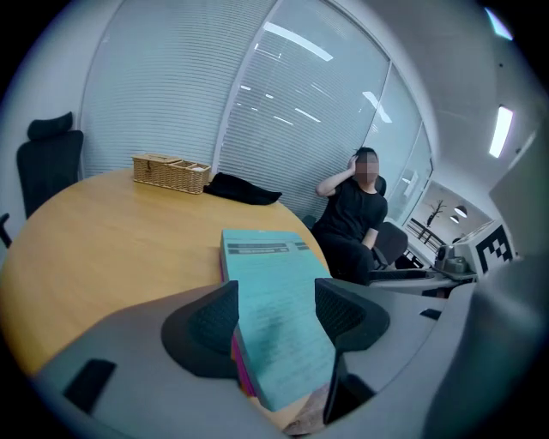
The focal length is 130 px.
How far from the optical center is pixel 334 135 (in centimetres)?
80.7

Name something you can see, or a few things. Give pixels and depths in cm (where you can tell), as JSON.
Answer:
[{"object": "pink book", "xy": [239, 370]}, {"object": "teal book", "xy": [270, 282], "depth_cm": 16.3}]

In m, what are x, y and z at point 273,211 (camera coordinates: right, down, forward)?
(-0.009, -0.029, 0.519)

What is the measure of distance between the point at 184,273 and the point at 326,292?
22.1cm

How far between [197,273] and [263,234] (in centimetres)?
13.9

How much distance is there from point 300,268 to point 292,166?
2.595ft

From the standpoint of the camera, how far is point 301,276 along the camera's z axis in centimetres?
18.7

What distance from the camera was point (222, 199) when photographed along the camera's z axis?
1.504 feet

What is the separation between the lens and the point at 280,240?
0.813 feet

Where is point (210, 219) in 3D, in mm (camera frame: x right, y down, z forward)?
(-180, 1, 336)

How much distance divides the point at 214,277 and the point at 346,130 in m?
1.18

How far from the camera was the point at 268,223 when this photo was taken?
1.395ft

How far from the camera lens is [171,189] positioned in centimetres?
38.7

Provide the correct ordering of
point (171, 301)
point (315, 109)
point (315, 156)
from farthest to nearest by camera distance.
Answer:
point (315, 156), point (315, 109), point (171, 301)

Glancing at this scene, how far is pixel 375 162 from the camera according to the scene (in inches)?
28.46

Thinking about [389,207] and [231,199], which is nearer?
[231,199]

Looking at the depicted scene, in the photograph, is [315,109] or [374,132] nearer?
[315,109]

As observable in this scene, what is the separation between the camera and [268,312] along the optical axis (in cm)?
12.7
